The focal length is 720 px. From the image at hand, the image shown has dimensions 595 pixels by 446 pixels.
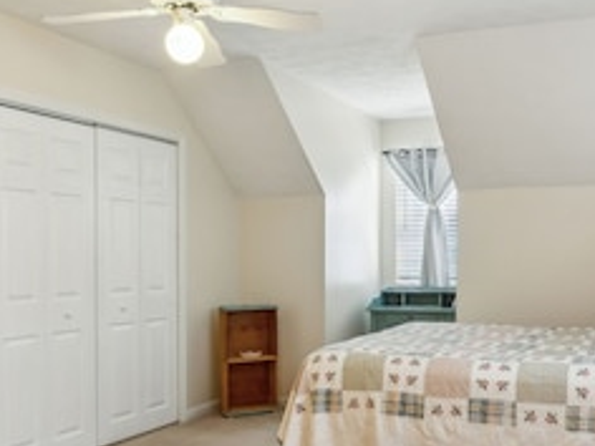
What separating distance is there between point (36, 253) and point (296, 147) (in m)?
1.96

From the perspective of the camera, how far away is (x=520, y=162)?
4.73 meters

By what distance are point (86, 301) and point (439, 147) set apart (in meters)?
3.24

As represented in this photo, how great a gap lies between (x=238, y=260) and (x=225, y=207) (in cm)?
45

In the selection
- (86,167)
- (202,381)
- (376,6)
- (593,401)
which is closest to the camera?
(593,401)

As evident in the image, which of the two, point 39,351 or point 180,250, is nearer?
point 39,351

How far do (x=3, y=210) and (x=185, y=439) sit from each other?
183 cm

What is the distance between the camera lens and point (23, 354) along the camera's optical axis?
13.4ft

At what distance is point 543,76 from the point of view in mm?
4177

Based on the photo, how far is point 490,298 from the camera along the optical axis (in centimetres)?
496

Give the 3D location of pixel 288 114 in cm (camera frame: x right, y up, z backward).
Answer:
(-3, 74, -509)

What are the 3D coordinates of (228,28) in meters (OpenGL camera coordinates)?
(-0.37, 1.09, -4.25)

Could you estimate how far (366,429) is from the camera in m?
3.22

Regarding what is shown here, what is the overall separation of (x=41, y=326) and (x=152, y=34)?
177 cm

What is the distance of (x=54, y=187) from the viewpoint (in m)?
4.32

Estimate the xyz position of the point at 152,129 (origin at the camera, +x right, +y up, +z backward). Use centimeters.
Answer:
(-94, 61, -504)

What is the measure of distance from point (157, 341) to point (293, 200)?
1.54 m

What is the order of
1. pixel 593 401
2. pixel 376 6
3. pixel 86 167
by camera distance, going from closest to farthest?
1. pixel 593 401
2. pixel 376 6
3. pixel 86 167

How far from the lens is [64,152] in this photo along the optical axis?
4.40 metres

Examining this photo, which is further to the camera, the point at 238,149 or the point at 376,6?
the point at 238,149

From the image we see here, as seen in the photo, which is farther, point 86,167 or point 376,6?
point 86,167

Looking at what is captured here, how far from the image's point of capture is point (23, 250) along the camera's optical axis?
4.13m

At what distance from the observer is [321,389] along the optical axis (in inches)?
132
